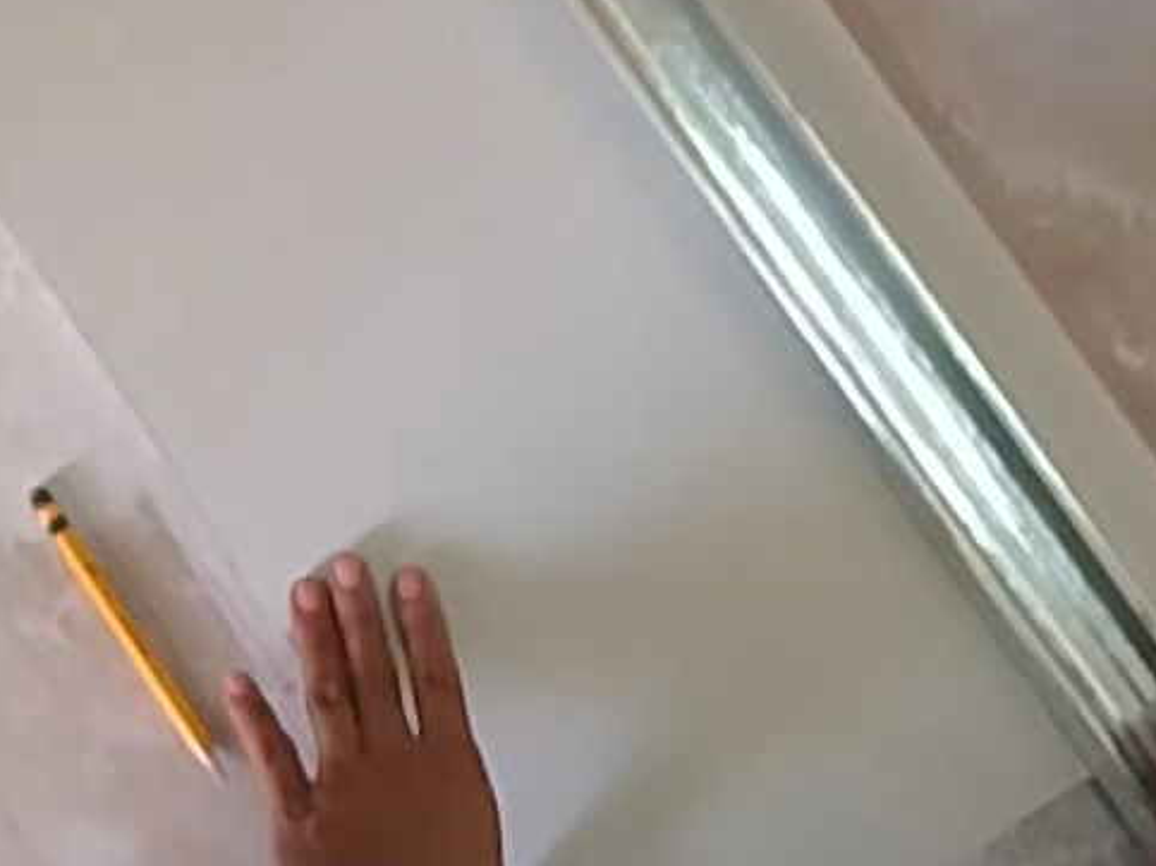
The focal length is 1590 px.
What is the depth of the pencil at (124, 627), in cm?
65.7
